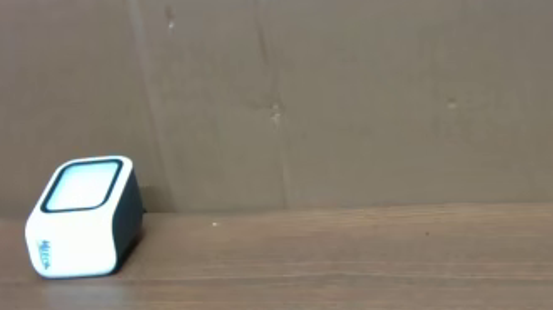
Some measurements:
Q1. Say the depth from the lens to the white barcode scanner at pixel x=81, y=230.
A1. about 53.1cm

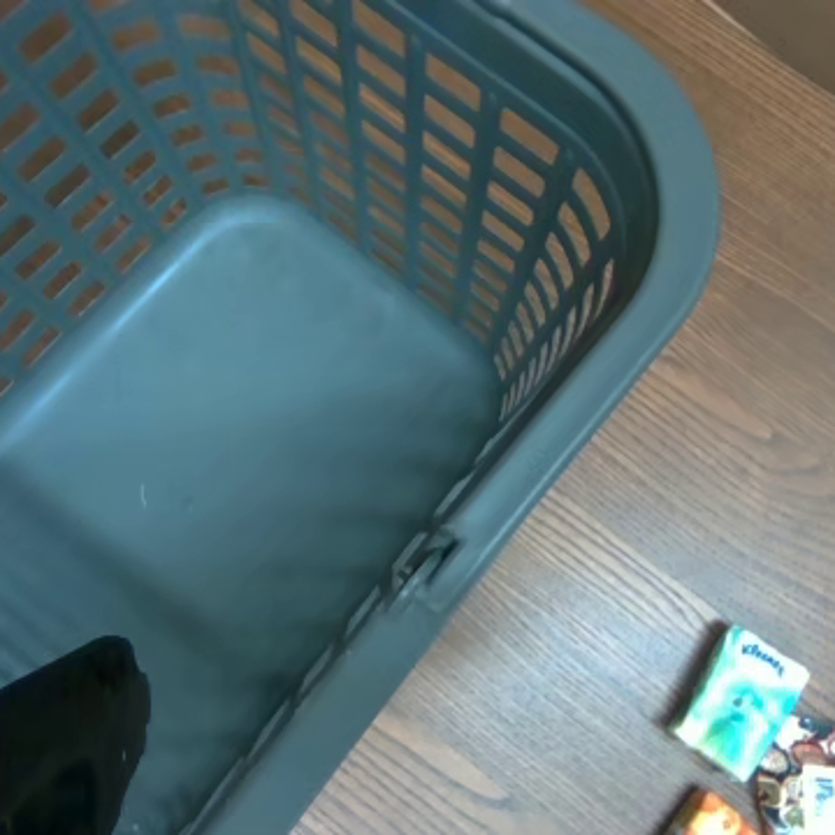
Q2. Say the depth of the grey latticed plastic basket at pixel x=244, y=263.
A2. about 46.5cm

